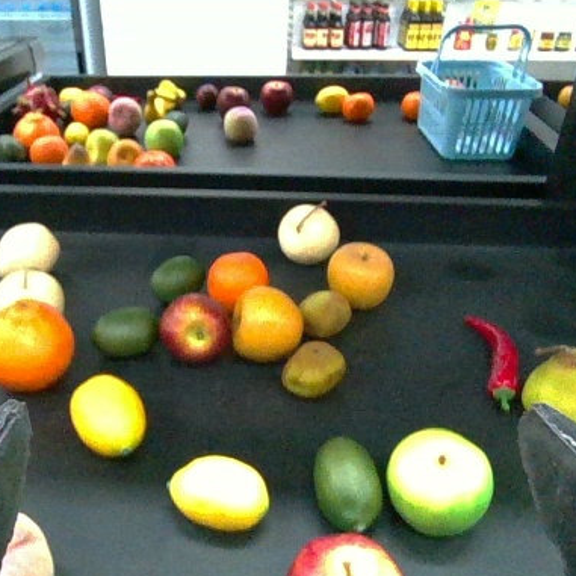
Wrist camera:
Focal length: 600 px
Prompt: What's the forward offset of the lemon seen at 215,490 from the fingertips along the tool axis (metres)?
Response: 0.281 metres from the fingertips.

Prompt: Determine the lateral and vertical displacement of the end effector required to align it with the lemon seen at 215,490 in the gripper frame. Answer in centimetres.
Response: You'd move 1.3 centimetres to the left and 33.3 centimetres down.

